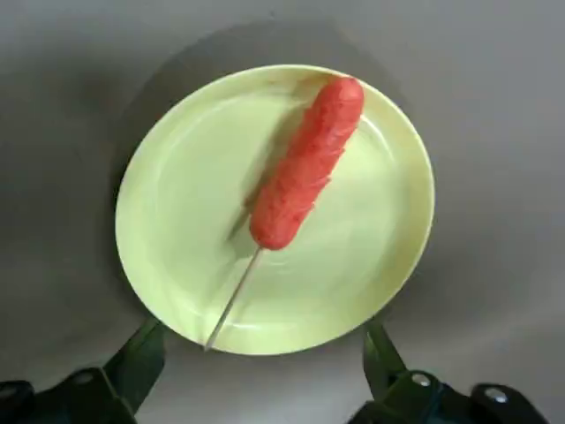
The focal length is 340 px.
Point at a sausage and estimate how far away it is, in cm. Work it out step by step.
Pixel: (309, 164)
Edge pixels: (259, 245), (356, 80)
Span in pixels = √((356 − 259)² + (245 − 80)²) = 191 px
Real span ≈ 9.5 cm
Distance from the camera = focal length × real span ÷ span in pixels = 340 × 9.5 ÷ 191 = 16.9 cm
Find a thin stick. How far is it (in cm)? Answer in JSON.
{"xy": [233, 298], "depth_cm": 21.8}
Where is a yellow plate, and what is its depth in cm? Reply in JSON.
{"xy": [184, 213], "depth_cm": 19.3}
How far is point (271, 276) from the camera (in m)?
0.221
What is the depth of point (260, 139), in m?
0.183
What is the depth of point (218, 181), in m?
0.189
